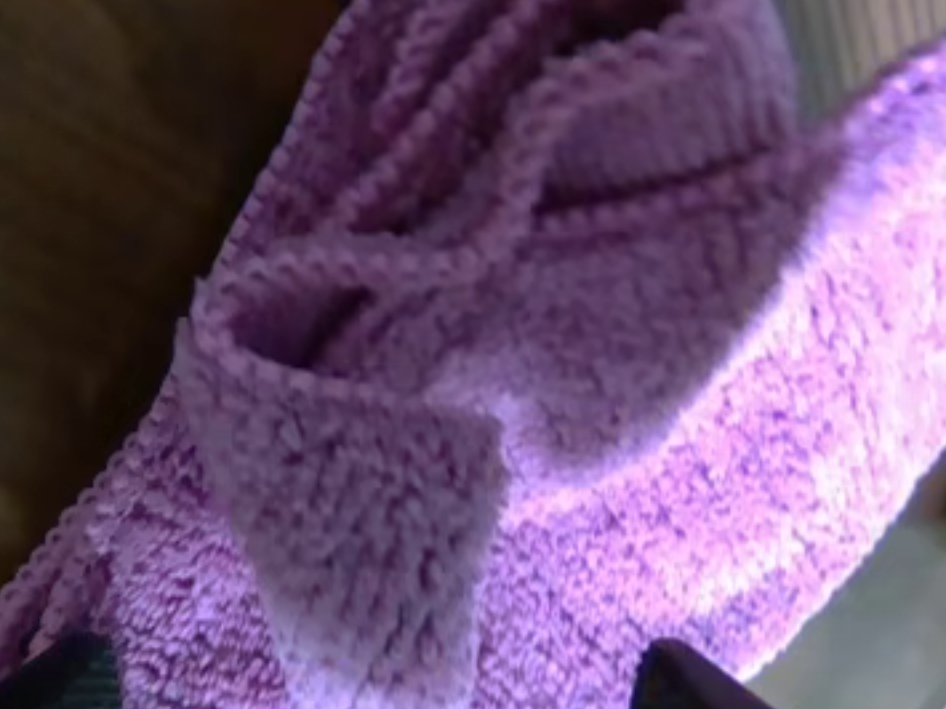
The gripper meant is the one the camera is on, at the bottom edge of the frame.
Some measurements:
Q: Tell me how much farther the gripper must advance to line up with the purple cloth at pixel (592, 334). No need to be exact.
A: 17mm
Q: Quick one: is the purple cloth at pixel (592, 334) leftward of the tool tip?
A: Nope
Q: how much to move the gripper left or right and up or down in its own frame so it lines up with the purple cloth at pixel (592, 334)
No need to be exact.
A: Right by 26mm; up by 34mm
